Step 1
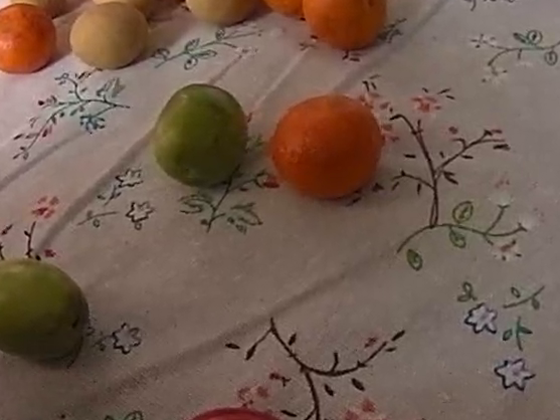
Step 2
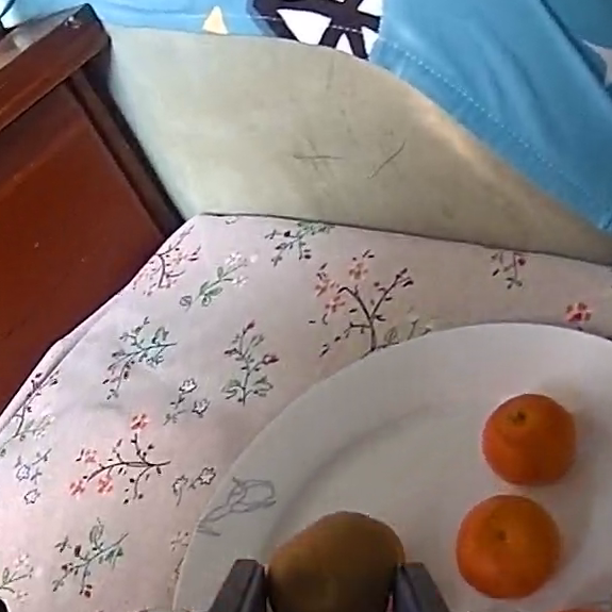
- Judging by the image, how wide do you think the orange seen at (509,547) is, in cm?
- It's about 3.4 cm across.
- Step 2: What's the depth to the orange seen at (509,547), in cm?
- I'd estimate 23.3 cm.
